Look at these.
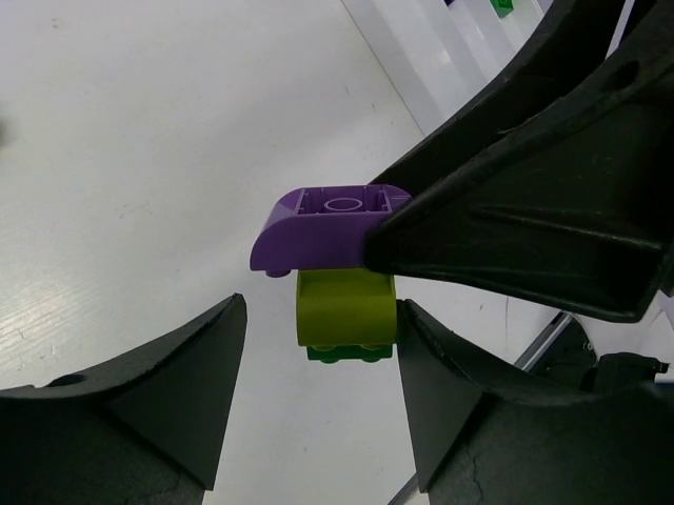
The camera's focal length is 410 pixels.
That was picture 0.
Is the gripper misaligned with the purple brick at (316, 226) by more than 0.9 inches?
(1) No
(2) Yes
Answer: 2
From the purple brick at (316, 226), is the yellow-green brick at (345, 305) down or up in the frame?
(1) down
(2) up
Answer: 1
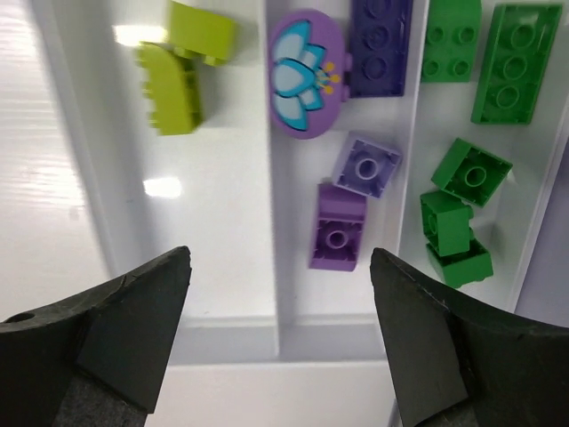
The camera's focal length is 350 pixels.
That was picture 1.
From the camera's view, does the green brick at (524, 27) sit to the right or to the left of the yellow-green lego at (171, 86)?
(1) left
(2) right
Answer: 2
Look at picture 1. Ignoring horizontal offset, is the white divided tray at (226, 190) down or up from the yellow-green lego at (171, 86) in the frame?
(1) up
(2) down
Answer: 2
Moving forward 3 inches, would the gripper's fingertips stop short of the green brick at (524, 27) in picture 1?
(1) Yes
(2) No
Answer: 1
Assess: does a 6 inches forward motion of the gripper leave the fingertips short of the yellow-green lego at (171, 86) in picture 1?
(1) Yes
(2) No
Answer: 2
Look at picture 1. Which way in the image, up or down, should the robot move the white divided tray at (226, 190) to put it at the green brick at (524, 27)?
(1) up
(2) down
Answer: 1
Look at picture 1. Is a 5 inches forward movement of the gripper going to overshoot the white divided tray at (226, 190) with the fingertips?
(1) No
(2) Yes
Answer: 2
